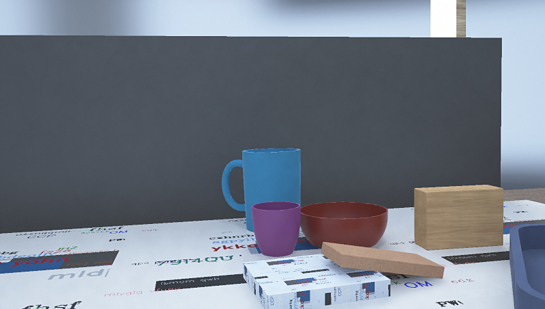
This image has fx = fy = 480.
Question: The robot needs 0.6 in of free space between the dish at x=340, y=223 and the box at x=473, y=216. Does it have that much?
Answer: Yes.

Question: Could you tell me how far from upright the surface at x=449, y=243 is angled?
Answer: 0 degrees.

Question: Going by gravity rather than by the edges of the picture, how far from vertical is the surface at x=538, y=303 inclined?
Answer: 0 degrees.

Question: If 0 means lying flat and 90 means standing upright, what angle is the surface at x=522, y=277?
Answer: 0 degrees.

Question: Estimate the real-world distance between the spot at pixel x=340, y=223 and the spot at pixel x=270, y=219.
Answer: 3.2 in.

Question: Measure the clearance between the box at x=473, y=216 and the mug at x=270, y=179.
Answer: 6.3 in.

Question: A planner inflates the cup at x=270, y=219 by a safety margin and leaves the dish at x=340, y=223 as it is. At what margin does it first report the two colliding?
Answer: 0.4 in.

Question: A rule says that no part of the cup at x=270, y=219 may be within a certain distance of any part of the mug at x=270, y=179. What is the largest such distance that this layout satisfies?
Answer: 2.4 in.

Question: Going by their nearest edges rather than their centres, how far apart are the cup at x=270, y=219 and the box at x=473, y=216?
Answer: 5.5 in.

